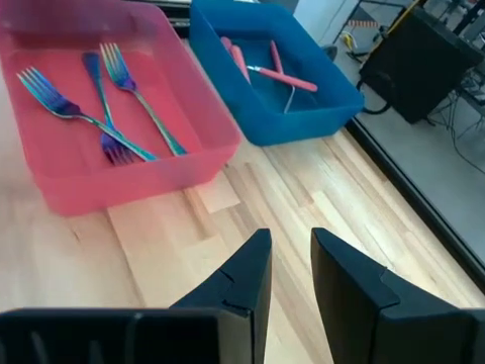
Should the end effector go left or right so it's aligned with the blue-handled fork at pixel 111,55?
left
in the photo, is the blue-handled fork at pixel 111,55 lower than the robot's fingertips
no
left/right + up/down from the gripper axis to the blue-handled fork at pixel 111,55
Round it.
0.21 meters to the left; 0.06 meters up
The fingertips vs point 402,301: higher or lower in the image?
higher
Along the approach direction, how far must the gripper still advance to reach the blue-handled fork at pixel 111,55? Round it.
0.35 meters
